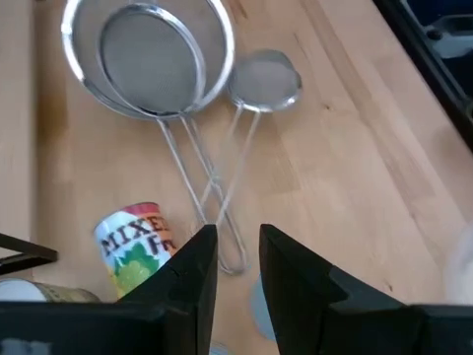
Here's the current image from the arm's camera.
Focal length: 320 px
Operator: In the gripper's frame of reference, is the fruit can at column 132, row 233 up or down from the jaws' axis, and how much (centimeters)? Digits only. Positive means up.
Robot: -7.4
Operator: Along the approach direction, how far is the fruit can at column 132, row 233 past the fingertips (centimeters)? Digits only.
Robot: 13.4
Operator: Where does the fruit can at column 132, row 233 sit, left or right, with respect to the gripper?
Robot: left
